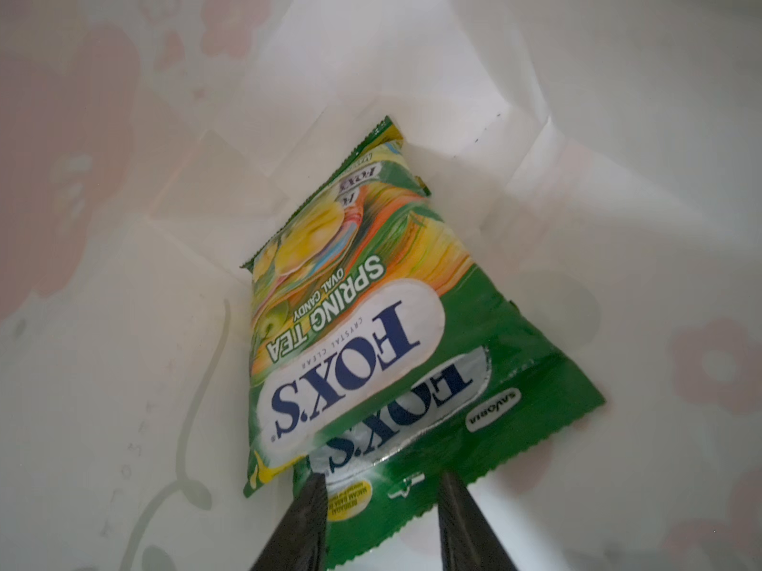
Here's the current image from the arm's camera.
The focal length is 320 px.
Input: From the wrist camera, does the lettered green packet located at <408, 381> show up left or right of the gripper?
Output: Right.
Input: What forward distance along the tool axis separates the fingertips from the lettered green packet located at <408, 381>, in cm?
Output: 4.1 cm.
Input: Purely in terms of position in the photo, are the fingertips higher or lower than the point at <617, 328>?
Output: Lower.
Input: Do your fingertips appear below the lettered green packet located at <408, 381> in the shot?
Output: Yes.
